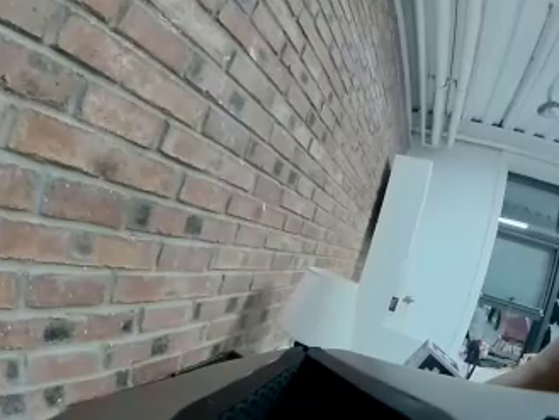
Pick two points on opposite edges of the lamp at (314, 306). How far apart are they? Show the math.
Real size ≈ 18.3 cm
Edge pixels: (285, 304), (354, 311)
Size in pixels = √((354 − 285)² + (311 − 304)²) = 69 px
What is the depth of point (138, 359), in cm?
37.8
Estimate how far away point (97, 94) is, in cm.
24.0
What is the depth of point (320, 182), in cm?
87.1
